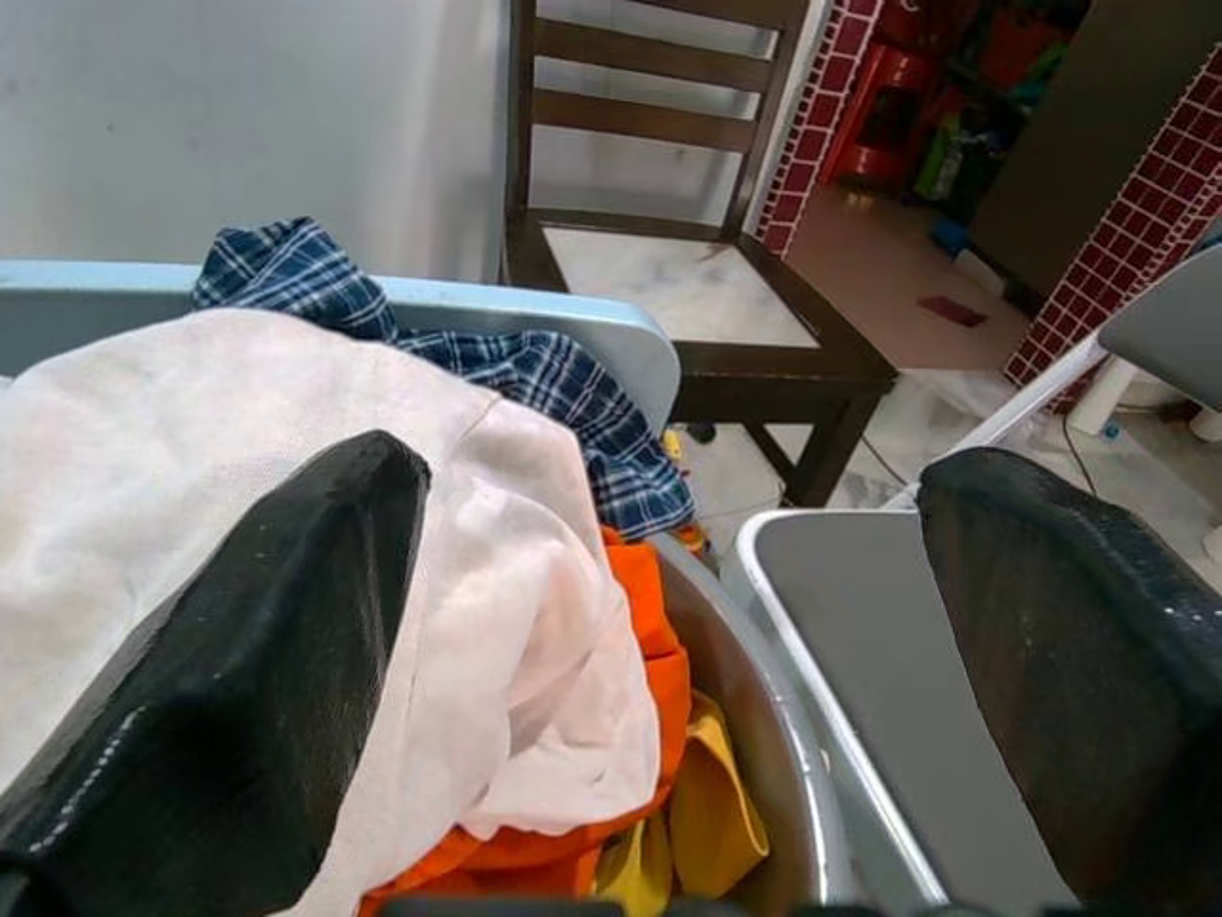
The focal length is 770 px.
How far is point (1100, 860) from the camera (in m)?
0.070
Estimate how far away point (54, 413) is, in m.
0.161
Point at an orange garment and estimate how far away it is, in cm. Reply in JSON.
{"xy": [520, 860], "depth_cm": 22.5}
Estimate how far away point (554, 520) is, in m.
0.219
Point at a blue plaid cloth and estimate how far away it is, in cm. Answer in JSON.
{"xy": [287, 266], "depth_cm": 30.6}
